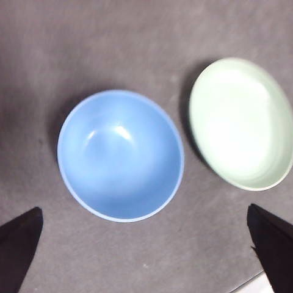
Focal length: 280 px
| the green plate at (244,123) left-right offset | right: 15.2 cm |
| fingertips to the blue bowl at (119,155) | 21.2 cm |
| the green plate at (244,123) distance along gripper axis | 31.3 cm |
